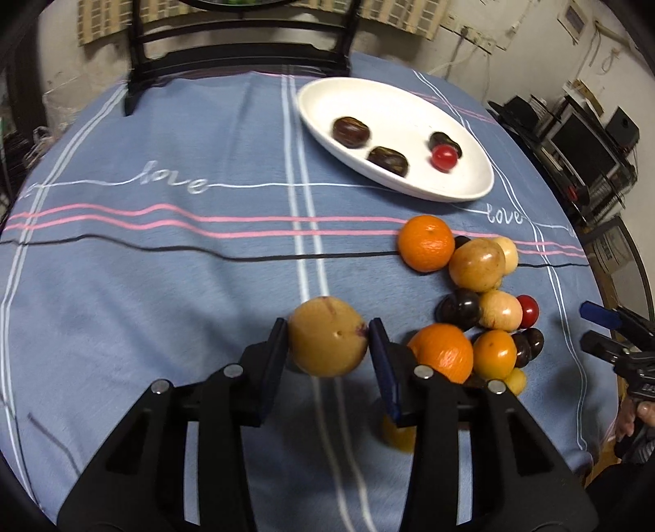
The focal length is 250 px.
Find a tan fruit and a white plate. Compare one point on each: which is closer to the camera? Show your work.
Tan fruit: at (327, 337), depth ≈ 10.8 cm
White plate: at (470, 186), depth ≈ 25.1 cm
Depths: 10.8 < 25.1
Closer to the camera: tan fruit
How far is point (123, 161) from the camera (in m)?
0.180
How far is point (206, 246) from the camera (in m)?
0.161
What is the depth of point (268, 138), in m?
0.234
